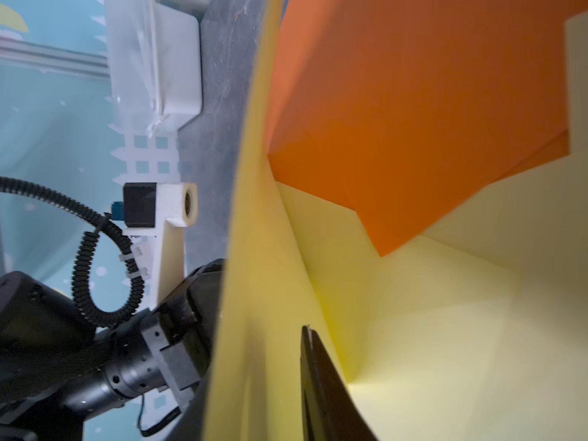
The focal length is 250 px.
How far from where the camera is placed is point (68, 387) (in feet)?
0.560

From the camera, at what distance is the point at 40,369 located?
5.52 inches

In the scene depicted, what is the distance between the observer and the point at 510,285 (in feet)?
0.344

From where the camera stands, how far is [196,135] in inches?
17.50

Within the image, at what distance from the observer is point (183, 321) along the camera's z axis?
0.156 m

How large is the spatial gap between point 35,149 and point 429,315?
2.398ft

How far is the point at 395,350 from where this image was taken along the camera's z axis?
0.148 m

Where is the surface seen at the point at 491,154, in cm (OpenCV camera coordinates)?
(7.6, -2.4, 10.5)

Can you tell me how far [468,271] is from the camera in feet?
0.380

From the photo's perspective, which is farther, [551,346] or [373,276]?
[373,276]

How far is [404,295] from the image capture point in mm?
141

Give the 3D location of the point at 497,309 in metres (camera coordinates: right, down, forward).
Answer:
(0.080, 0.033, 0.109)

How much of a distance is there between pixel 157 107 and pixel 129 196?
253 millimetres

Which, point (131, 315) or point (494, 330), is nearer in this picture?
point (494, 330)

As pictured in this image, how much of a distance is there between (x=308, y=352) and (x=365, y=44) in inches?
5.97

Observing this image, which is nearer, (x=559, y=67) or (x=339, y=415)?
(x=339, y=415)
